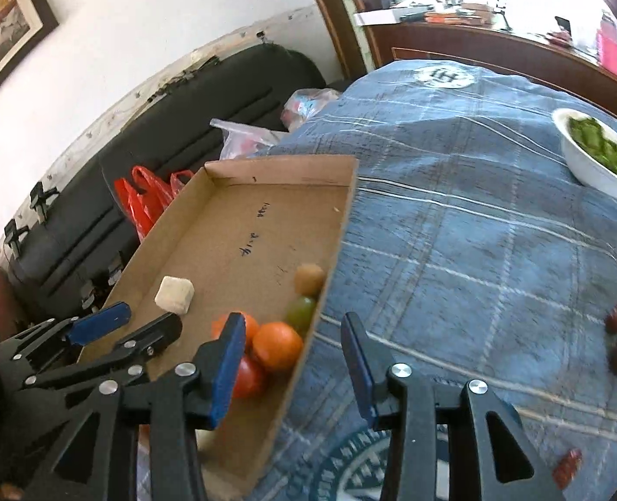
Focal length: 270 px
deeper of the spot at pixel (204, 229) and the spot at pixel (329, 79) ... The spot at pixel (329, 79).
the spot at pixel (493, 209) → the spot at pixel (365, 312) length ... 15.3 cm.
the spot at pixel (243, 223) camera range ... 27.6 cm.
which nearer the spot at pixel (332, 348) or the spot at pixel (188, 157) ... The spot at pixel (332, 348).
